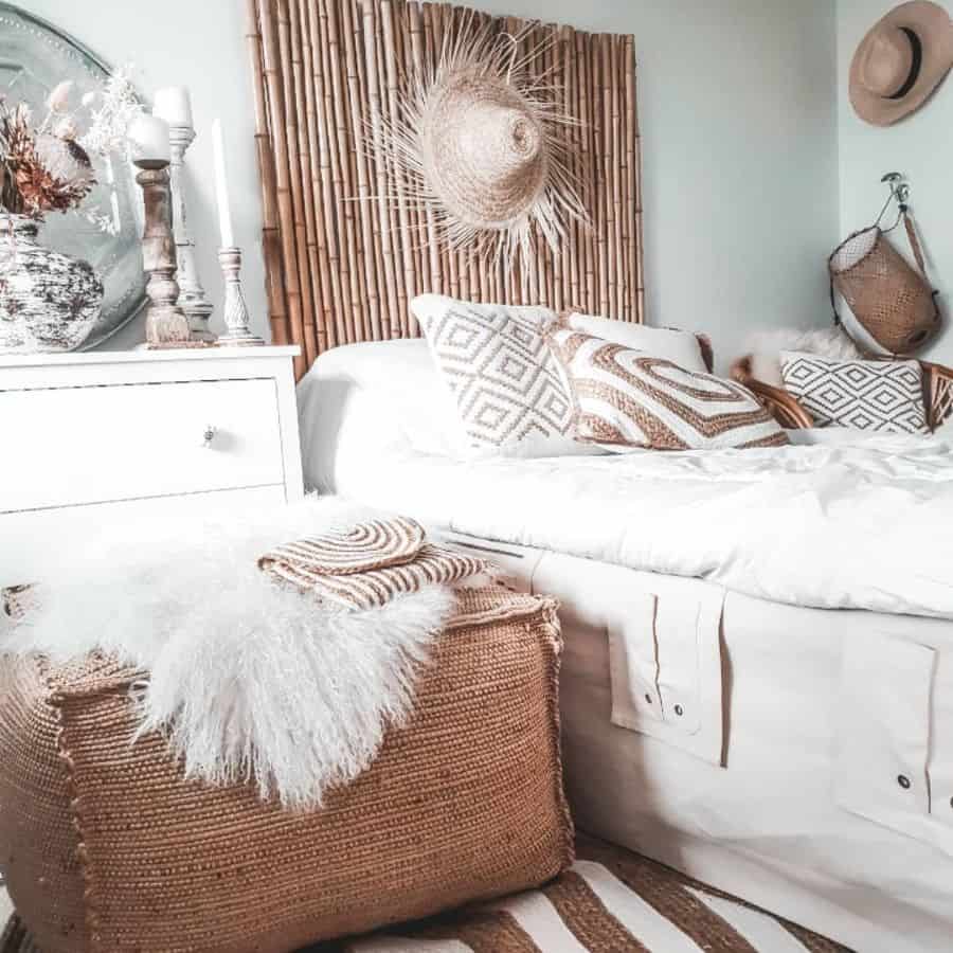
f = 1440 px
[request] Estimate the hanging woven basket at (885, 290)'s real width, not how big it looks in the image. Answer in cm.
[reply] 29.0 cm
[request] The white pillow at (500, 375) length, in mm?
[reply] 425 mm
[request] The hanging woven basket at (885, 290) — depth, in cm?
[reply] 414.3 cm
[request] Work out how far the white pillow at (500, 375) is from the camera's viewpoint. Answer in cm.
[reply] 304.1 cm
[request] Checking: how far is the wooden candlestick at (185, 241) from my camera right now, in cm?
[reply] 310.1 cm
